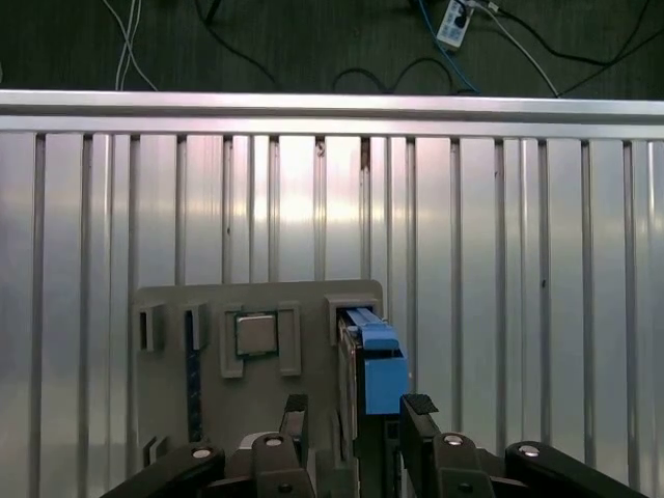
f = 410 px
the small silver square chip near column 254, row 333 or the spot at pixel column 419, row 67 farther away: spot at pixel column 419, row 67
the spot at pixel column 356, row 275 z-depth (millimetres): 357
the spot at pixel column 421, row 93 distance from lens (millimetres): 1212
the spot at pixel column 384, row 422 distance to camera (millimetres): 200
the spot at pixel column 284, row 326 depth (millimetres): 339
less depth (the spot at pixel column 643, row 423 vs the spot at pixel column 249, row 471): spot at pixel column 249, row 471
